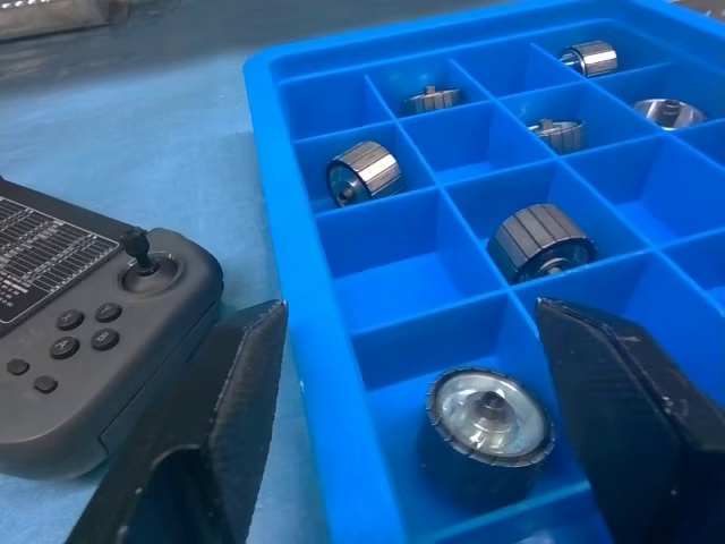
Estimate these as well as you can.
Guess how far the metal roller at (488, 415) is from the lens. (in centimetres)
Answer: Approximately 11.8 centimetres
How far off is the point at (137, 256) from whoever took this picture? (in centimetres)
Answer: Approximately 15.9 centimetres
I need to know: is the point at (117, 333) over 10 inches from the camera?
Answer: No
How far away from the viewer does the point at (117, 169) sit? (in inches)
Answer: Approximately 10.7 inches
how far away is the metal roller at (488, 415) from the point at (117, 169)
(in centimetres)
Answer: Approximately 26.2 centimetres
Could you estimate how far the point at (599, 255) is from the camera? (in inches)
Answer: Approximately 6.4 inches
